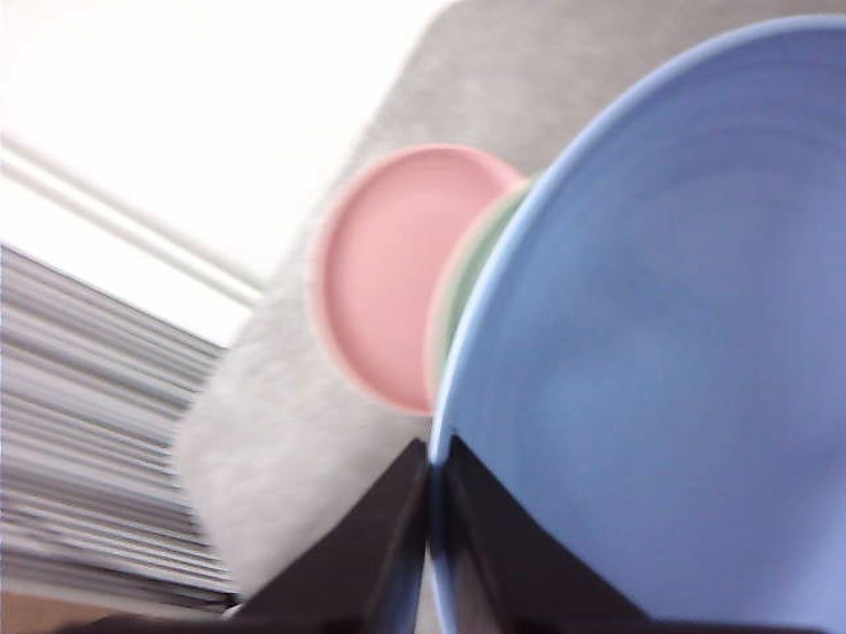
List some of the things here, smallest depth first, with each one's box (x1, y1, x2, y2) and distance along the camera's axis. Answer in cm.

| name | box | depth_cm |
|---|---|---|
| green bowl | [426, 181, 534, 402] | 29.2 |
| pink plate | [311, 145, 523, 415] | 43.8 |

